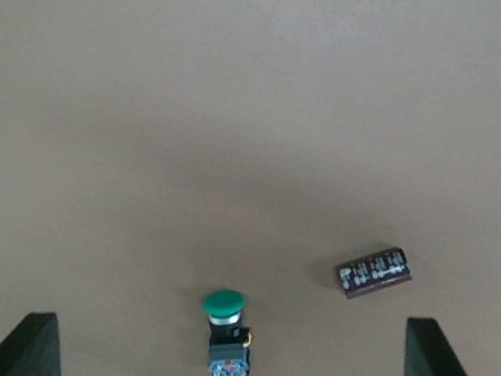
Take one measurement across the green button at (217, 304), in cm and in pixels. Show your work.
Physical size ≈ 3.7 cm
Edges: (202, 304), (243, 304)
Size in pixels = 243 - 202 = 41 px
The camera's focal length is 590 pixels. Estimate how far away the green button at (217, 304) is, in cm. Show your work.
Distance from the camera = focal length * physical size / size in pixels = 590 * 3.7 / 41 = 53.2 cm
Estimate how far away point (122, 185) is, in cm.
54.6
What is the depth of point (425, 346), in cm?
13.1
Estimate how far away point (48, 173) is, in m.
0.546
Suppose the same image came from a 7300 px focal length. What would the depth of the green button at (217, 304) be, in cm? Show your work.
Distance from the camera = focal length * physical size / size in pixels = 7300 * 3.7 / 41 = 658.8 cm
